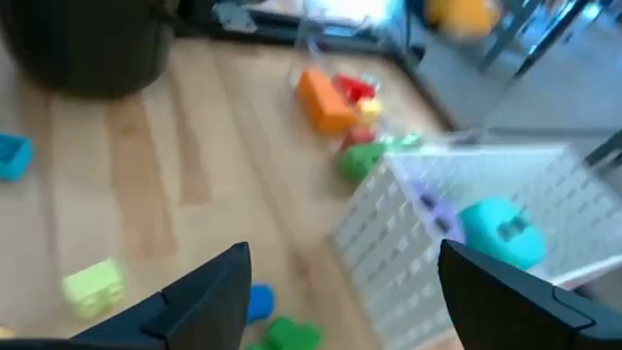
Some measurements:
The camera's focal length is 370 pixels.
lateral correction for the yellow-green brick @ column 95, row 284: left
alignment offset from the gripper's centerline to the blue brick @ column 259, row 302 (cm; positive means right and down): (-6, 12)
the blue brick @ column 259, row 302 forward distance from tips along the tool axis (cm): 14
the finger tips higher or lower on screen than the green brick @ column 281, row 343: higher
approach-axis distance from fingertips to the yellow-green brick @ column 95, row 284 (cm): 12
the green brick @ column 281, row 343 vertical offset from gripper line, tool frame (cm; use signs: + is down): 14
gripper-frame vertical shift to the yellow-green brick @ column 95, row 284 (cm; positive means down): 8
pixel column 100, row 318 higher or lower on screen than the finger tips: lower
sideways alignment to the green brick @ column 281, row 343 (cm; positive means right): -4
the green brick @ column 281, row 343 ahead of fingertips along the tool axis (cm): 13
